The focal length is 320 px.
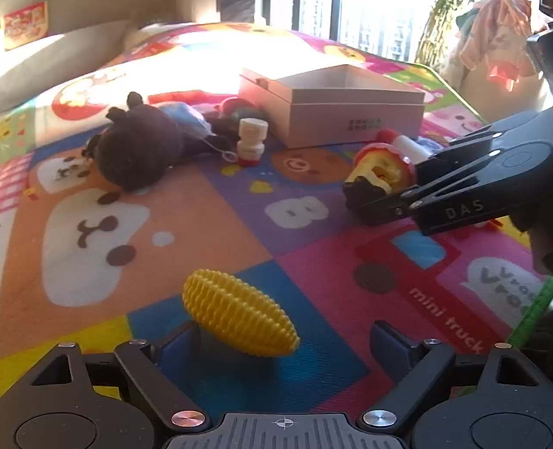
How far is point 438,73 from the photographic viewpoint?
1101 millimetres

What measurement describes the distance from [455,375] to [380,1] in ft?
10.53

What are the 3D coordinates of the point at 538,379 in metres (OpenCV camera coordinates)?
(0.073, 0.042, 0.060)

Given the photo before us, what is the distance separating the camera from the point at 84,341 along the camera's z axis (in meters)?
0.15

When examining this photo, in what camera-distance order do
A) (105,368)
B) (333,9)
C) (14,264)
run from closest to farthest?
1. (105,368)
2. (14,264)
3. (333,9)

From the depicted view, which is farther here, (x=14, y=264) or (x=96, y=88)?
(x=96, y=88)

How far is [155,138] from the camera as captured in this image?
262 millimetres

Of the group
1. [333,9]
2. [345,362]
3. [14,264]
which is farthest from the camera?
[333,9]

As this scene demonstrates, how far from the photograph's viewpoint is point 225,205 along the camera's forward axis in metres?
0.26

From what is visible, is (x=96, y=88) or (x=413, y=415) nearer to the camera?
(x=413, y=415)

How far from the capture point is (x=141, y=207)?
262mm

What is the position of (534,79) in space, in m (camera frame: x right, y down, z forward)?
(0.914, -0.544, 0.804)

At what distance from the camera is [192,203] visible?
0.872 ft

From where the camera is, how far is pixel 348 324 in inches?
6.78

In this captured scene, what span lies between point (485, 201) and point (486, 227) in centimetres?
14.4

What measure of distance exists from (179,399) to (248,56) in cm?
64.9

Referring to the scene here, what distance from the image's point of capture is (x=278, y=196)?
27.6cm

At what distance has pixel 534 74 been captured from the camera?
0.78 m

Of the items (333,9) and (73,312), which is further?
(333,9)

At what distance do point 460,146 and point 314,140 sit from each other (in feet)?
0.57

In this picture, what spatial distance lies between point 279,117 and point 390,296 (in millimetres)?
245

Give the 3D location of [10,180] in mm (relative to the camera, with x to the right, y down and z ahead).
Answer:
(-341, -64, 311)

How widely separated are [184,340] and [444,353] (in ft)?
0.31
